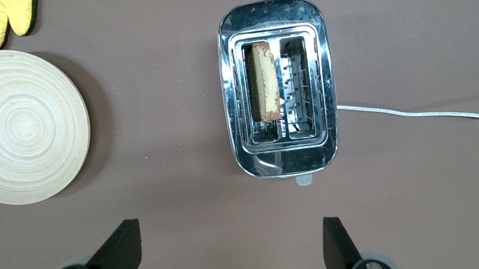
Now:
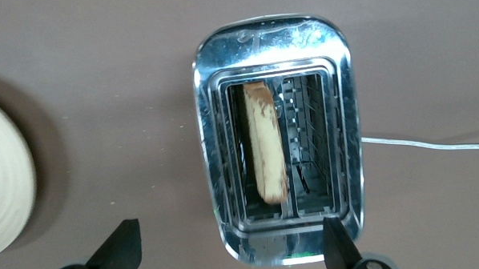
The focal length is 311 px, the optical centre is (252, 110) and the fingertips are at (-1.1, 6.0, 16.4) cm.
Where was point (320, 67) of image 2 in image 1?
[304, 32]
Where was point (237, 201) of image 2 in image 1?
[247, 129]
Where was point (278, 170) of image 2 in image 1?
[274, 92]
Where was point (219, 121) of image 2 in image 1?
[235, 69]
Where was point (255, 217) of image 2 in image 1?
[259, 141]
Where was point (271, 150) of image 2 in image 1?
[269, 78]
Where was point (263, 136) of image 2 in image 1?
[264, 68]
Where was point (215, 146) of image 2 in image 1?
[232, 86]
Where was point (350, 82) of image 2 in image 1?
[325, 41]
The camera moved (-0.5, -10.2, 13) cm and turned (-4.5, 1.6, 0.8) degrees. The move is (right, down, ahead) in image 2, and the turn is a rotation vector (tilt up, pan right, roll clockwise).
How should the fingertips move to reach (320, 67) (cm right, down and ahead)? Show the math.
In image 1: (304, 32)
Lens distortion: small
Without the rotation = (304, 32) rotated by (4.5, -1.6, -0.8) degrees = (295, 5)
Parallax in y = 5 − 67 = -62 px
Pixels from centre = 5 − 110 = -105 px
Depth = (focal length × move down − pixels from centre × move ahead) / parallax = (311 × (-10.2) − (-105) × 13) / (-62) = (-3172.2 − (-1365)) / (-62) = -1807.2 / (-62) = 29.1 cm
Right of the camera = (x − centre x) × depth / focal length = (320 − 252) × 29.1 / 311 = 6.4 cm
Down from the camera = (y − centre y) × depth / focal length = (67 − 110) × 29.1 / 311 = -4.0 cm
Offset = (right, down, depth) − fingertips = (6.4, -4.0, 29.1) − (-1.1, 6.0, 16.4) = (7.5, -10.0, 12.7) cm
Would the fingertips close on that exact spot? no
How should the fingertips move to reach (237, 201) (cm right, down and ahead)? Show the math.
In image 1: (247, 129)
Lens distortion: small
Without the rotation = (247, 129) rotated by (4.5, -1.6, -0.8) degrees = (238, 105)
Parallax in y = 105 − 201 = -96 px
Pixels from centre = 105 − 110 = -5 px
Depth = (focal length × move down − pixels from centre × move ahead) / parallax = (311 × (-10.2) − (-5) × 13) / (-96) = (-3172.2 − (-65)) / (-96) = -3107.2 / (-96) = 32.4 cm
Right of the camera = (x − centre x) × depth / focal length = (237 − 252) × 32.4 / 311 = -1.6 cm
Down from the camera = (y − centre y) × depth / focal length = (201 − 110) × 32.4 / 311 = 9.5 cm
Offset = (right, down, depth) − fingertips = (-1.6, 9.5, 32.4) − (-1.1, 6.0, 16.4) = (-0.5, 3.5, 16.0) cm
Would the fingertips close on that exact spot? no
